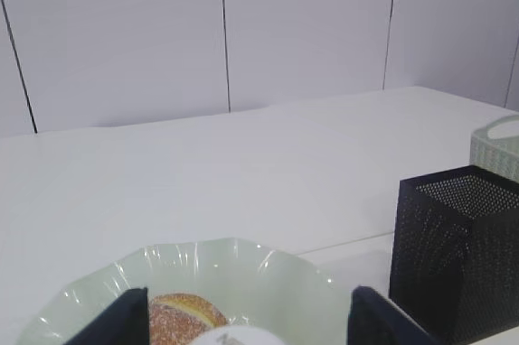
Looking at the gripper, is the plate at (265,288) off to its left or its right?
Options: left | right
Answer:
right
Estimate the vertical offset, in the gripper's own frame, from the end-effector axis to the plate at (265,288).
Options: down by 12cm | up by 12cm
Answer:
down by 12cm
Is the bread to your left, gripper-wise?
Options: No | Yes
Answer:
Yes
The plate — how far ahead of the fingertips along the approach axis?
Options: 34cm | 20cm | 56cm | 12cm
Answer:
20cm
